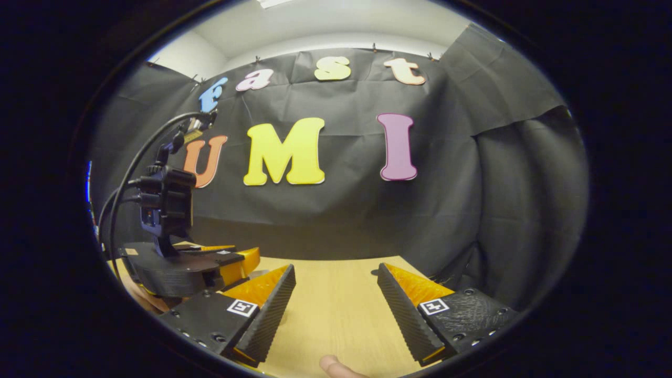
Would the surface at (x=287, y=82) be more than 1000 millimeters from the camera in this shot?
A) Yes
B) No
B
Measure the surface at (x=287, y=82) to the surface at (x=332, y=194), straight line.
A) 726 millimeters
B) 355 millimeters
A
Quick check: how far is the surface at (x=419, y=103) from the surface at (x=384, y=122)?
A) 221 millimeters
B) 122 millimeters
A
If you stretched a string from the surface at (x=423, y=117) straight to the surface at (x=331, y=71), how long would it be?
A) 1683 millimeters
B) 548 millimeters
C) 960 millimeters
B
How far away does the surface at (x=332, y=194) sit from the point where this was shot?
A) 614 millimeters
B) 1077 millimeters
A
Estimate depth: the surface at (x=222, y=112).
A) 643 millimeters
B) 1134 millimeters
A
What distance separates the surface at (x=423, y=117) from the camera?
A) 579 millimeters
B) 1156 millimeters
A
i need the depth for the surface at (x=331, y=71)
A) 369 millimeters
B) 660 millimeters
B
